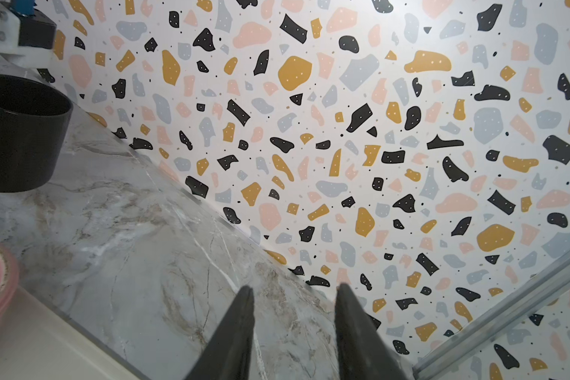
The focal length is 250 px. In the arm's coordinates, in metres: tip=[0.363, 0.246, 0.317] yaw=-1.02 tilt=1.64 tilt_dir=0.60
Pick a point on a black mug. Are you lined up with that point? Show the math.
Black mug: pixel (13, 121)
Going straight down, the gripper lands: below the picture
Offset right in the picture ≈ -0.233 m
Offset up in the picture ≈ 0.175 m
Picture right, in the arm's axes = (cos(yaw), sin(yaw)) = (cos(-1.02), sin(-1.02)) = (0.523, -0.852)
Picture up, in the arm's axes = (-sin(yaw), cos(yaw)) = (0.852, 0.523)
Move = offset right * picture right + offset up * picture up = -0.233 * (0.523, -0.852) + 0.175 * (0.852, 0.523) = (0.027, 0.290) m
Goal = tip + move = (0.363, 0.246) + (0.027, 0.290) = (0.390, 0.536) m
Length of the move = sqrt(0.027^2 + 0.290^2) = 0.291 m
Lined up (within 0.02 m)? 0.291 >= 0.02, so no
